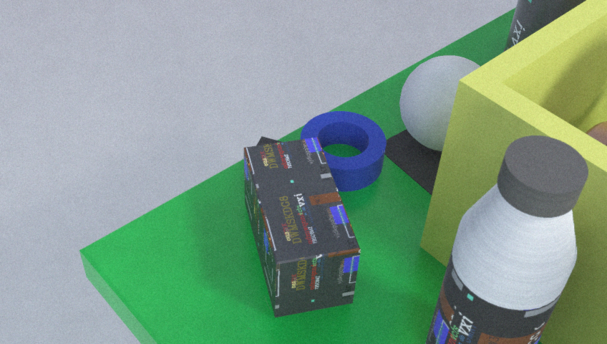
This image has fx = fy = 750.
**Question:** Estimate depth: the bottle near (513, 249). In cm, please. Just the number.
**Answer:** 28.4

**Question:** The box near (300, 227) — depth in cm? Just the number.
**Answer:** 37.6

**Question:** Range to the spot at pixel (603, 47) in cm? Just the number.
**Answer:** 41.5

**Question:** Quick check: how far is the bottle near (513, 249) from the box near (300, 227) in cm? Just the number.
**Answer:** 12.3

